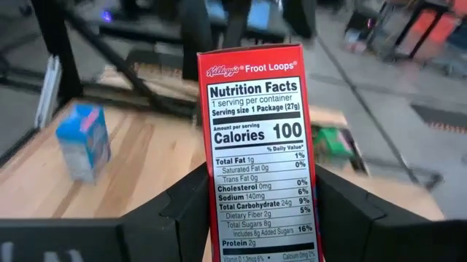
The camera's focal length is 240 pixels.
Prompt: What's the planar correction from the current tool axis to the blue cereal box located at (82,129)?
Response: You'd move 25.0 centimetres to the left and 6.8 centimetres down.

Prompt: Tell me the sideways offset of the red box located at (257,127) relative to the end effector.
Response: Around 0.3 centimetres to the left.

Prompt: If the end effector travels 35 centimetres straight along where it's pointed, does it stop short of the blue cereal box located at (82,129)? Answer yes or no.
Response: No.

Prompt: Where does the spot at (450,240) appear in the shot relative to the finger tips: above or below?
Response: The spot at (450,240) appears below the finger tips in the shot.

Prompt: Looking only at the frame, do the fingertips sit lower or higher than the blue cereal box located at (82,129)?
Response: The fingertips are lower in the frame.

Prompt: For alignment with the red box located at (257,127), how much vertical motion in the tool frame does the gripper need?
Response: About 2.6 centimetres up.

